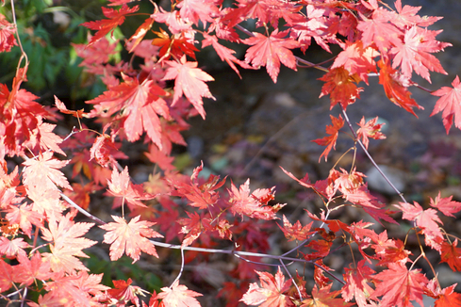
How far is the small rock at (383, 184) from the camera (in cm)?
422.7
